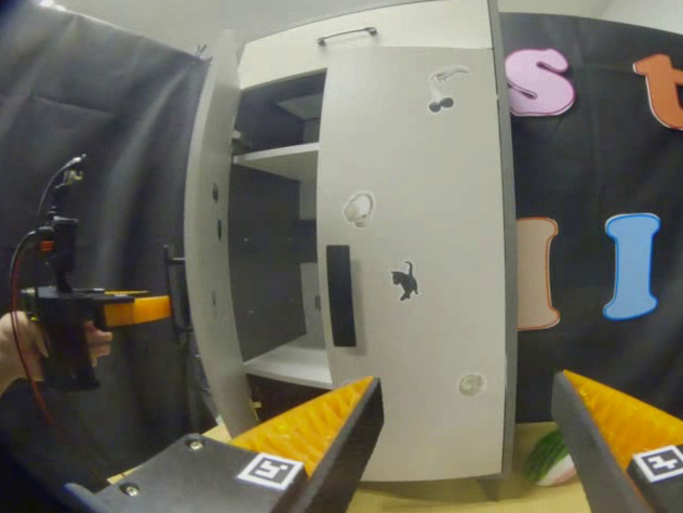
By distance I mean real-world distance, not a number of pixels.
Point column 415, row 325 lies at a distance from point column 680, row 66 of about 1082 mm.
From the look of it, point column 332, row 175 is 495 mm from the camera.
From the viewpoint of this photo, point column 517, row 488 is 531 mm away.
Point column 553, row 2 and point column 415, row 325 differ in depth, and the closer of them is point column 415, row 325.
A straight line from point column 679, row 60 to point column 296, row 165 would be 1114 mm long.
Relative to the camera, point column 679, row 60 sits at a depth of 467 mm.
